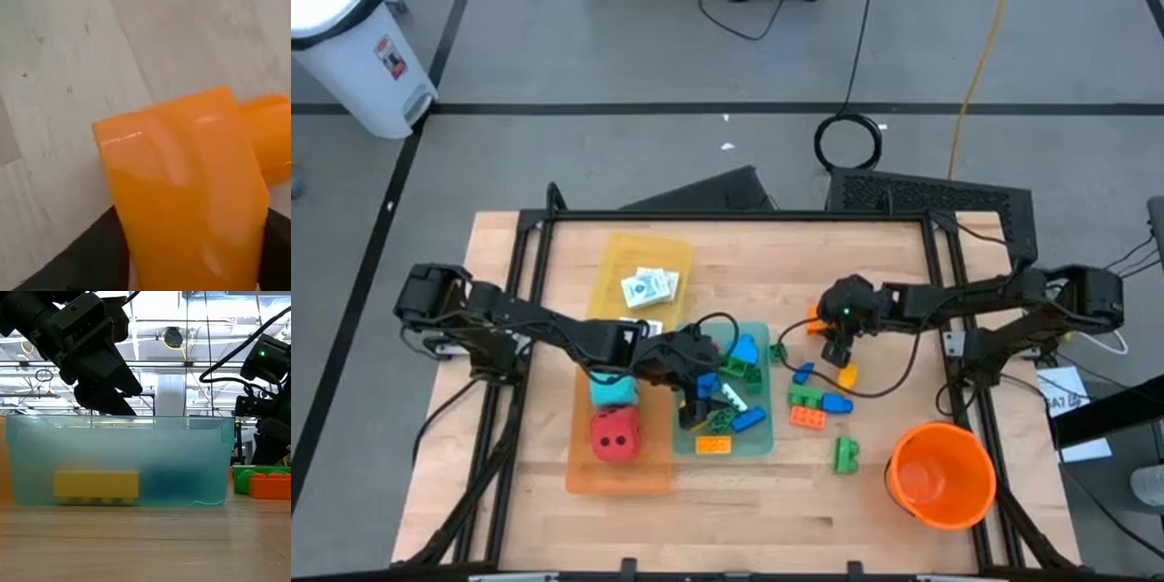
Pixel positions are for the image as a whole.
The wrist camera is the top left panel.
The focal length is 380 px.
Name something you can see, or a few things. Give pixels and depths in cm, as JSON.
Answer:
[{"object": "orange brick", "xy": [185, 237], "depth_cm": 8.8}]

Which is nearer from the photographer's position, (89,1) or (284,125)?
(284,125)

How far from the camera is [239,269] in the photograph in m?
0.089

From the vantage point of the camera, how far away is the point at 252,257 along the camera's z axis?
0.090 m

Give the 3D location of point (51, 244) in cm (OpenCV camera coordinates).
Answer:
(-2.8, 3.0, 11.5)

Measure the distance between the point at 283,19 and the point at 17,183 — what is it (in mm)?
107

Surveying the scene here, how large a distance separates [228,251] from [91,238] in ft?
0.105

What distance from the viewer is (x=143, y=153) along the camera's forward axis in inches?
3.58

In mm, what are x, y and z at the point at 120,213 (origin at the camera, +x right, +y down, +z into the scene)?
(-6, 16, 90)

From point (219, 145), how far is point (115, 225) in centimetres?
3.1

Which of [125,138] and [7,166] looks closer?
[125,138]

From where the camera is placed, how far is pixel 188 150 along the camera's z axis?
0.091 meters

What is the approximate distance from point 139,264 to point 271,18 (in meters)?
0.099

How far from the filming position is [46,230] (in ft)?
0.381

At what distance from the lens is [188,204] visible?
89mm

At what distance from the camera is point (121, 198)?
90 mm

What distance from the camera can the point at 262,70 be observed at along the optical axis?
0.132 meters
